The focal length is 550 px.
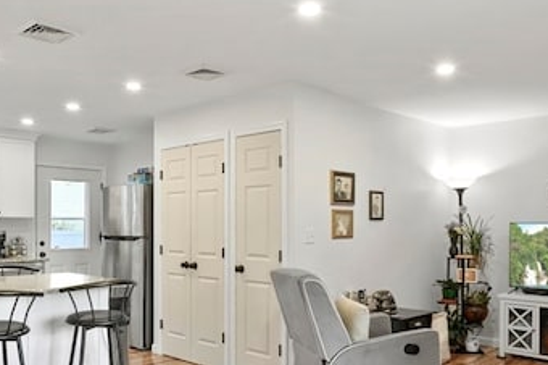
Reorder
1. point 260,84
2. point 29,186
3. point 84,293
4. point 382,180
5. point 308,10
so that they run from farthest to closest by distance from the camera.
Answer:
point 29,186 → point 382,180 → point 260,84 → point 84,293 → point 308,10

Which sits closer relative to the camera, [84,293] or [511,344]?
[84,293]

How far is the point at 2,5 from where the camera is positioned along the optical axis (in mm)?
2972

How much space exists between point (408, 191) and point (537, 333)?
1.87 m

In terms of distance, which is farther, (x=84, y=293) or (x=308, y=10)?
(x=84, y=293)

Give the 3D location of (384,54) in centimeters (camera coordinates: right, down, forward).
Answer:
(75, -87, 388)

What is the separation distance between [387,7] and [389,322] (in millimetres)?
2373

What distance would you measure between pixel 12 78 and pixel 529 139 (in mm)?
5132

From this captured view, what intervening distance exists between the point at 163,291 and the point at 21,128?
9.29 feet

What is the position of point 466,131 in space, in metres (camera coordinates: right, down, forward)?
(2.24, -0.58, 6.62)

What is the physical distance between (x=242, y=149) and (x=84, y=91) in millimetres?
1479

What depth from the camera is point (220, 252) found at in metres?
5.04

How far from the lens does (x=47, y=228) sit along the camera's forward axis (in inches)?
287

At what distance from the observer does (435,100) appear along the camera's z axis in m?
5.33

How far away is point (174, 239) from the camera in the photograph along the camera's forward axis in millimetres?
5527

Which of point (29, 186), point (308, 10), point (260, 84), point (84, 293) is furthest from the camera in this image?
point (29, 186)

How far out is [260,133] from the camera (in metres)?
4.77

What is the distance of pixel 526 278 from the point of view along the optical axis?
5.70 m

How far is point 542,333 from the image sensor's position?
18.0ft

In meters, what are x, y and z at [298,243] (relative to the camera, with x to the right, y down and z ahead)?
(0.20, 0.50, 4.49)

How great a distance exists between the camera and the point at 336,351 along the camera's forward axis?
358 centimetres

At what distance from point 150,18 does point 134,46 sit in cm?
52

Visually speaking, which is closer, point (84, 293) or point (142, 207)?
point (84, 293)
